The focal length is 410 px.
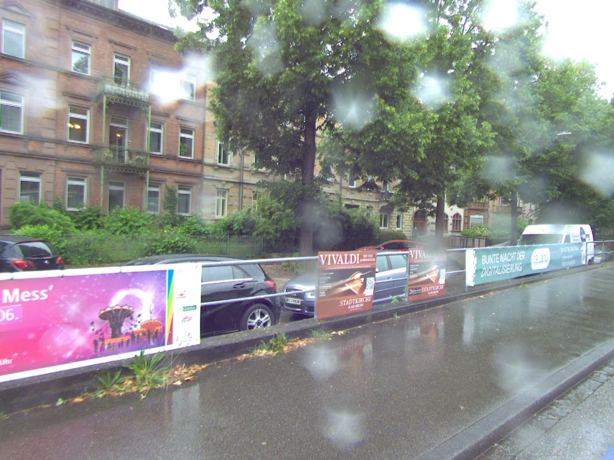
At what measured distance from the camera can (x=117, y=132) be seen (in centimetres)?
2656

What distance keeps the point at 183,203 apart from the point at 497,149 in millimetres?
19289

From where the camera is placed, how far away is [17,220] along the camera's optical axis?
17.3 m

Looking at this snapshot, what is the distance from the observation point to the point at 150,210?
25439 millimetres

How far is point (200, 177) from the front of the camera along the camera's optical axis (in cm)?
2738

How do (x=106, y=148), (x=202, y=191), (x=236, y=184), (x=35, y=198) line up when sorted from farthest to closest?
(x=236, y=184), (x=202, y=191), (x=106, y=148), (x=35, y=198)

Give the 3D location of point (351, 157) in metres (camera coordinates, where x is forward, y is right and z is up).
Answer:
(25.55, 2.77, 4.31)

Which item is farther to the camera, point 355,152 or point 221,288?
point 355,152

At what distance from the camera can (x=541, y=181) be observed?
28.0 metres

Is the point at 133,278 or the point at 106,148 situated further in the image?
the point at 106,148

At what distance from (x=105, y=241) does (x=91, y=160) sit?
532 cm

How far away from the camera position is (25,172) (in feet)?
68.8

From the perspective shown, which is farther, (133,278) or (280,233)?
(280,233)

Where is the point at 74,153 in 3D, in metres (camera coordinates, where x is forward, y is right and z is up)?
(22.36, -12.60, 4.01)

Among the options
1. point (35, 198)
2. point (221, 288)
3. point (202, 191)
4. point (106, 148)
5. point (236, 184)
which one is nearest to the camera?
point (221, 288)

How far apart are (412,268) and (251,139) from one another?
11.5 m

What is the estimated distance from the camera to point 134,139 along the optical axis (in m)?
24.4

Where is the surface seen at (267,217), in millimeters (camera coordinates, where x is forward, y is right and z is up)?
(23690, -2299, 656)

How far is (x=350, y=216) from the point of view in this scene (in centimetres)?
2719

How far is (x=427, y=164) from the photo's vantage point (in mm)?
15857

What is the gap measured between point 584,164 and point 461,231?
21.7 meters

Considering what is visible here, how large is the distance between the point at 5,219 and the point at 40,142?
4.13m

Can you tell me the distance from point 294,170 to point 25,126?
14.4 m
